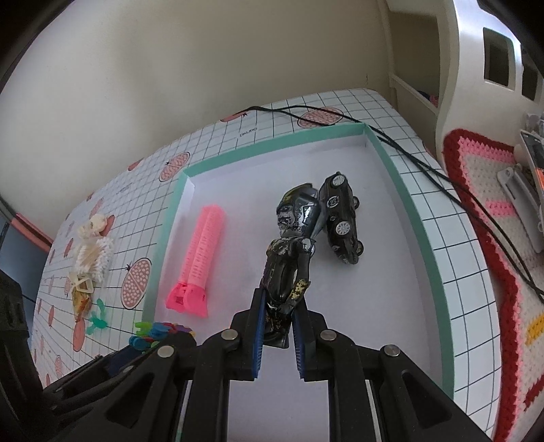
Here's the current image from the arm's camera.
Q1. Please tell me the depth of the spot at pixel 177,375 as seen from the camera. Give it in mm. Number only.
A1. 62

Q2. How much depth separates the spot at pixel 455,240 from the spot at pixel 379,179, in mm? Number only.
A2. 49

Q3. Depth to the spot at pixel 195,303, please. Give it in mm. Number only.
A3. 154

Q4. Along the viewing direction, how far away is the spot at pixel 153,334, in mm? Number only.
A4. 117

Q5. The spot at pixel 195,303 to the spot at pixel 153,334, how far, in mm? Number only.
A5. 45

